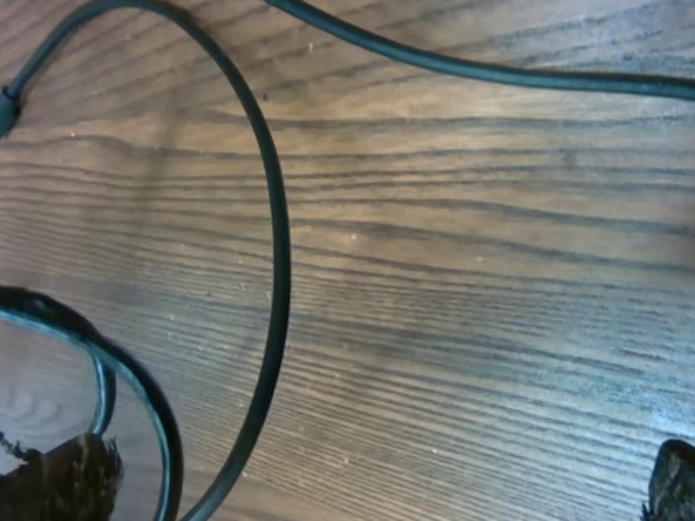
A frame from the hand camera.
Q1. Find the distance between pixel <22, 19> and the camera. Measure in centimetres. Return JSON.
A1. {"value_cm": 23.3}

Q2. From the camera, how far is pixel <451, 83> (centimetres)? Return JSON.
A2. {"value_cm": 13.4}

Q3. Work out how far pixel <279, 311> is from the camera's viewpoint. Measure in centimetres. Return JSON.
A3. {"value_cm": 18.8}

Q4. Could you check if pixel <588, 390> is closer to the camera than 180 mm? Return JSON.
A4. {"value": true}

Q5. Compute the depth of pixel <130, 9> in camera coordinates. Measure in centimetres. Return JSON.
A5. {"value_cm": 19.4}

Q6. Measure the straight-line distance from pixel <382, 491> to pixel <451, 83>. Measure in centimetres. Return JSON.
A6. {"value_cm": 14.8}

